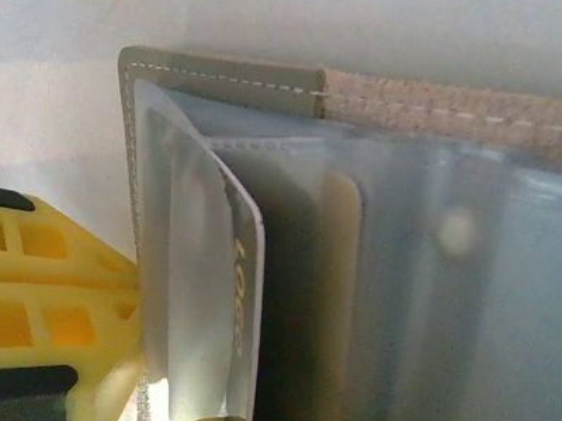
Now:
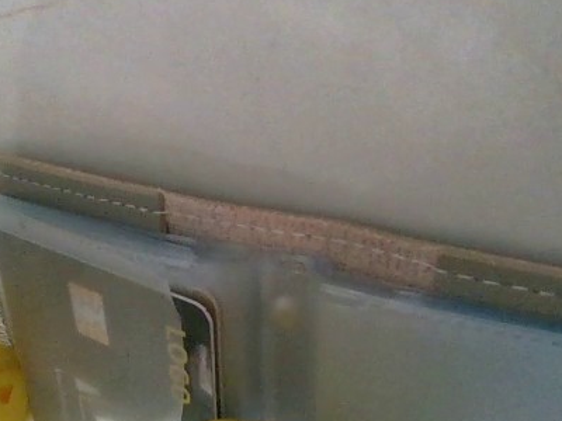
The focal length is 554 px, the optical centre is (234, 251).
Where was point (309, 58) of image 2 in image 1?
out of view
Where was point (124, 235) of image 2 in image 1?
[273, 132]
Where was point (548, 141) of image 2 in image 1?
out of view
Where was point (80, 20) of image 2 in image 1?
out of view
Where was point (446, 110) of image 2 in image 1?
out of view
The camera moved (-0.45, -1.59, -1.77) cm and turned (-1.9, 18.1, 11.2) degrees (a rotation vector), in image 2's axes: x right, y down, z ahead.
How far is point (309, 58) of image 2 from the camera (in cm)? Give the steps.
In image 1: out of view, so can't triangulate
Depth ~ 7.8 cm
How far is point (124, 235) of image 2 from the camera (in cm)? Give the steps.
In image 1: (273, 132)
Lens distortion: small
With the camera's turn undone = (273, 132) rotated by (1.9, -18.1, -11.2) degrees = (69, 120)
Disparity in y = 120 - 235 = -115 px
Pixels from centre = 120 - 251 = -131 px
Depth = (focal length * move down - pixels from centre * move ahead) / disparity = (554 * (-1.59) - (-131) * (-1.77)) / (-115) = (-880.86 - 231.87) / (-115) = -1112.73 / (-115) = 9.7 cm
